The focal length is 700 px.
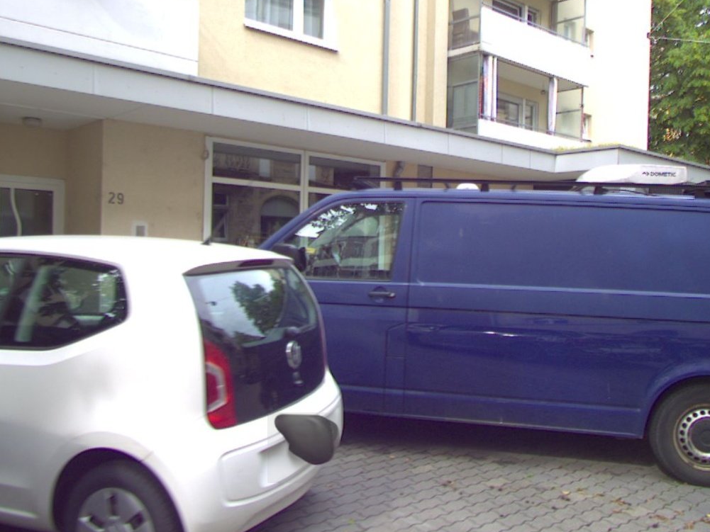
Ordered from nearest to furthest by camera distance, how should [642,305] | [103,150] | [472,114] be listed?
[642,305]
[103,150]
[472,114]

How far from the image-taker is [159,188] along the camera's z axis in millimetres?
9958

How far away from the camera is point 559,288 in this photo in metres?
4.91

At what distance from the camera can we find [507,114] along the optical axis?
21.3m

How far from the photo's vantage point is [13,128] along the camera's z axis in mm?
9825

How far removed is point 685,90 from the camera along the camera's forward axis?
31059 millimetres

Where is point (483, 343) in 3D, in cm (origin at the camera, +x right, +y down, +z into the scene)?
(90, 52, 497)

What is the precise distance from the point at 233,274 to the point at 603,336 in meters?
2.85

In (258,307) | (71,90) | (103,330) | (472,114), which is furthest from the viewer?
(472,114)

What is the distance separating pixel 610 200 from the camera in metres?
5.00

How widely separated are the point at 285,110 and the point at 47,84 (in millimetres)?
3201

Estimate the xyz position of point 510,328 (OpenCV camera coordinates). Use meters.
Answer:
(1.08, 0.42, 4.97)

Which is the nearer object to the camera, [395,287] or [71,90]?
[395,287]

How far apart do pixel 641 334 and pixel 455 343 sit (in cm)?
124

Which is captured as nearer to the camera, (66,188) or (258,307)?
(258,307)

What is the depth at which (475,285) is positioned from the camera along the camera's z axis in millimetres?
4991

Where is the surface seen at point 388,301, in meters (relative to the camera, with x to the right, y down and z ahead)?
(0.24, 0.25, 5.07)

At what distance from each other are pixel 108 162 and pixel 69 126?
1159 millimetres

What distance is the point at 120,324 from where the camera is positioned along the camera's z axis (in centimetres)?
296

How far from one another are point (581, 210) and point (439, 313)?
1.22 meters

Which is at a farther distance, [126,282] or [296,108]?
[296,108]

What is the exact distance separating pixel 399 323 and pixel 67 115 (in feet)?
20.6

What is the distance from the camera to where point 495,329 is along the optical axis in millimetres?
4925
